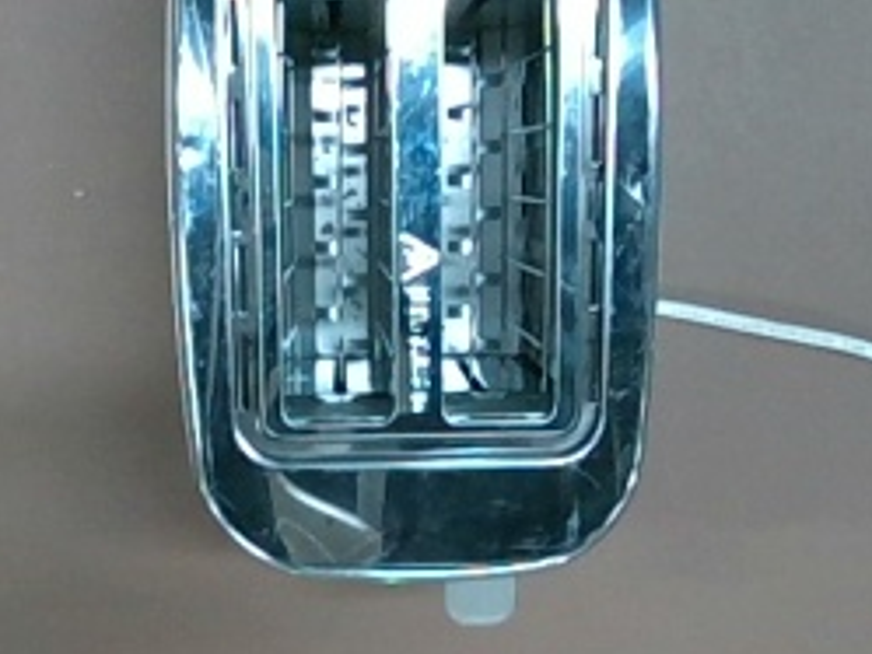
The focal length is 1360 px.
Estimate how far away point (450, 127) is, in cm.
45.5
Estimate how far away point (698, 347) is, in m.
0.61
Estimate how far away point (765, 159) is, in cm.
59.9
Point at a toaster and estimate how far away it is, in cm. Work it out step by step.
Pixel: (411, 187)
Endpoints: (169, 185), (660, 185)
Size in pixels = 660 - 169 = 491 px
Physical size: about 15.4 cm
Depth = focal length * physical size / size in pixels = 1360 * 15.4 / 491 = 42.7 cm
